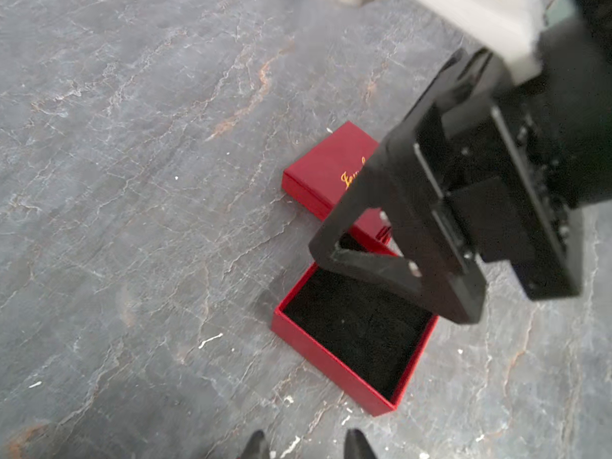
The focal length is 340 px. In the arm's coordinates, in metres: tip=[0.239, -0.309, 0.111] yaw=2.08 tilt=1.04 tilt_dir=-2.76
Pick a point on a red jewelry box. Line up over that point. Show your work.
Red jewelry box: at (350, 326)
Going straight down, the gripper lands at: (267, 457)
Error right in the picture ≈ 0.051 m
Error up in the picture ≈ 0.070 m
Picture right, in the arm's axes = (cos(yaw), sin(yaw)) = (cos(2.08), sin(2.08)) = (-0.487, 0.873)
Picture up, in the arm's axes = (-sin(yaw), cos(yaw)) = (-0.873, -0.487)
Move = error right · picture right + error up · picture up = 0.051 · (-0.487, 0.873) + 0.070 · (-0.873, -0.487) = (-0.086, 0.010) m
New position = tip + move = (0.239, -0.309) + (-0.086, 0.010) = (0.153, -0.299) m
Length of the move = √((-0.086)² + 0.010²) = 0.087 m
Lined up to begin with (within 0.02 m)? 0.087 ≥ 0.02, so no
